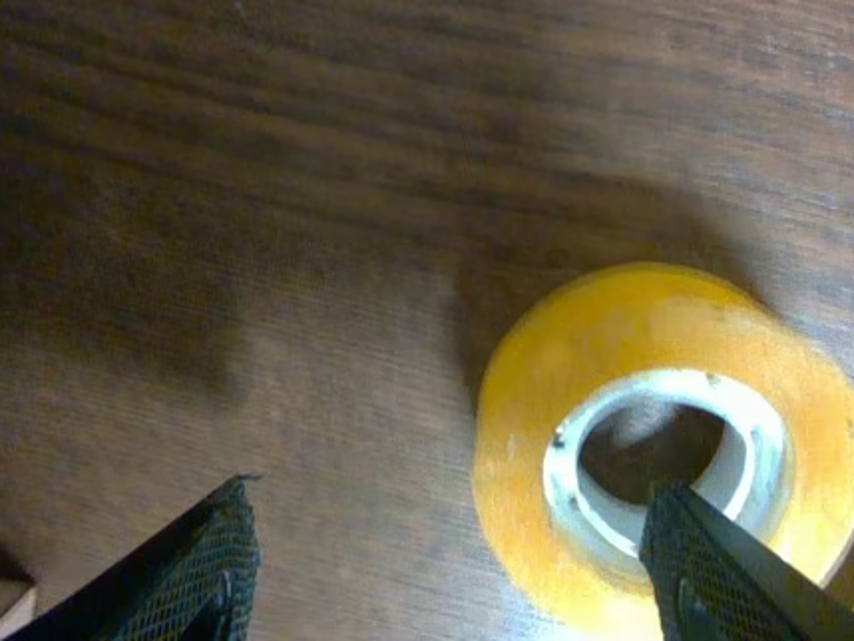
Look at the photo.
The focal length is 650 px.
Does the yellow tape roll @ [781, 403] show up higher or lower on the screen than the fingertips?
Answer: higher
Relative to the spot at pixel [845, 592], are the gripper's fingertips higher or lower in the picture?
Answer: higher
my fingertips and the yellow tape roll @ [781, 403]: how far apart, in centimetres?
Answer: 4.9 cm
